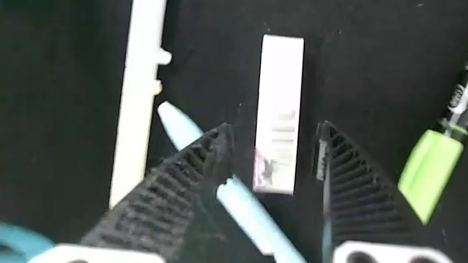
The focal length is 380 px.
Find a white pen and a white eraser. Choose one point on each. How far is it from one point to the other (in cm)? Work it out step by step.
White pen: at (145, 52), depth ≈ 15.8 cm
White eraser: at (279, 102), depth ≈ 15.6 cm
Difference in the image plane ≈ 6.0 cm
Depth difference = 15.8 − 15.6 = 0.2 cm
Distance = √(difference in the image plane² + depth difference²) = √(6.0² + 0.2²) = 6.0 cm
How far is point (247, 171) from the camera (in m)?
0.166
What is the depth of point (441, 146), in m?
0.152
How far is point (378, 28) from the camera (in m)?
0.160
